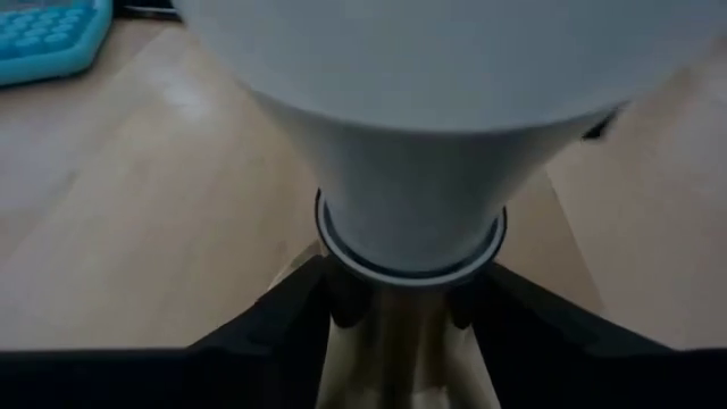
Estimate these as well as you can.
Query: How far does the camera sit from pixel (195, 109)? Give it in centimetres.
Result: Depth: 25.3 centimetres.
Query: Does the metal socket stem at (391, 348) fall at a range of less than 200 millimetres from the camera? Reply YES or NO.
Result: YES
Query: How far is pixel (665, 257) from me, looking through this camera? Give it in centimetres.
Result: 15.8 centimetres from the camera.
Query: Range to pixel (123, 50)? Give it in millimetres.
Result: Depth: 323 millimetres.
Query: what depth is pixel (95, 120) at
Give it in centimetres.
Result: The camera is 24.8 centimetres from pixel (95, 120).
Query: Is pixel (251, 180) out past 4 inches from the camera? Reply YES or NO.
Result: YES
